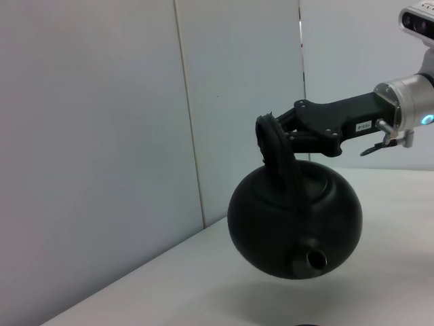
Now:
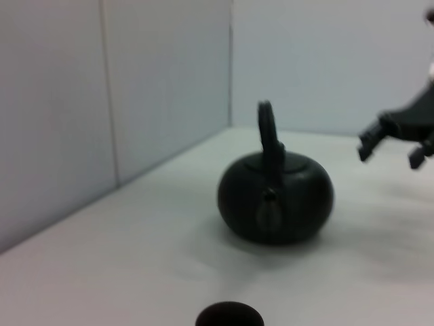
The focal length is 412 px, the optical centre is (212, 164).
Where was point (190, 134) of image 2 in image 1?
hidden
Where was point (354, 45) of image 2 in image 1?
out of view
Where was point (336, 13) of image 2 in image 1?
[411, 49]
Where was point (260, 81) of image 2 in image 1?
hidden
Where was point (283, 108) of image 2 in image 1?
[364, 146]
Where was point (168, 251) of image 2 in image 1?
[251, 281]
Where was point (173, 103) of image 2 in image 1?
[252, 147]
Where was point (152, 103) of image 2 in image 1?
[233, 148]
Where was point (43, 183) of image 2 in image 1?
[140, 221]
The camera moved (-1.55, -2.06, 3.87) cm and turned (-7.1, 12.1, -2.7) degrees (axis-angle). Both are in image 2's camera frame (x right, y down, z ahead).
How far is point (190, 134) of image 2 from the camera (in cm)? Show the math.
Match in image 1: hidden, so can't triangulate
Depth ~ 80.6 cm
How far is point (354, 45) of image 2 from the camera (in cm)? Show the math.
Match in image 1: out of view, so can't triangulate
Depth ~ 80.3 cm
